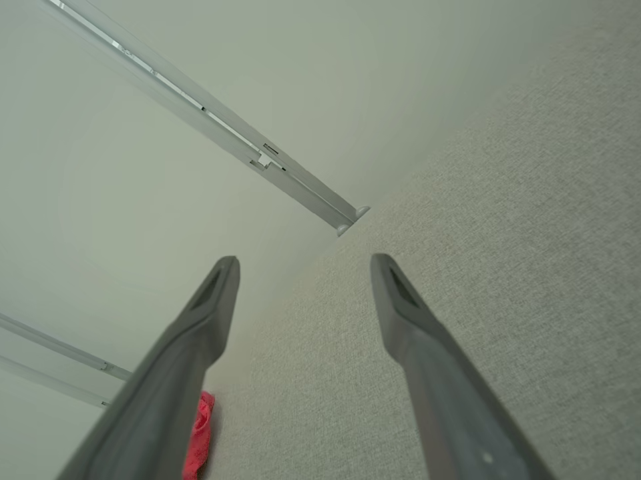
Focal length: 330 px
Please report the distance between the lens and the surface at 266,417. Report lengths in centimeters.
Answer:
Around 34.7 cm
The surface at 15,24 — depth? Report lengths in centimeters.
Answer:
Around 57.1 cm
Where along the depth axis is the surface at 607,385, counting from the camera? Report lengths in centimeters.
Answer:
Around 15.3 cm
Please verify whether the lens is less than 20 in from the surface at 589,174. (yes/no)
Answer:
Yes
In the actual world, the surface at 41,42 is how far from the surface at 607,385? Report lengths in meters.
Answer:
Around 0.933 m
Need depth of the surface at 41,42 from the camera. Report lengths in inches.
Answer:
Around 23.2 in
